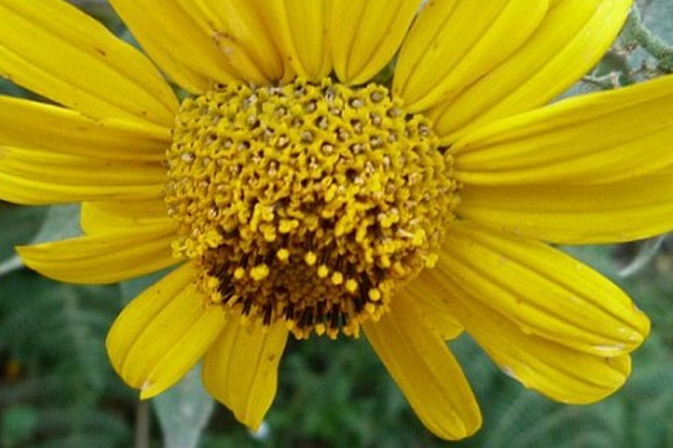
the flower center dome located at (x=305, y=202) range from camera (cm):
19.1
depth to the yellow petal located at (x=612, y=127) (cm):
17.9
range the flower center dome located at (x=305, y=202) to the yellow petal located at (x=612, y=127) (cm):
3.4
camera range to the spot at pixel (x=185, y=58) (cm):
19.4
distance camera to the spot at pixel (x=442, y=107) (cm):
19.3
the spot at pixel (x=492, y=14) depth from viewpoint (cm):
18.3
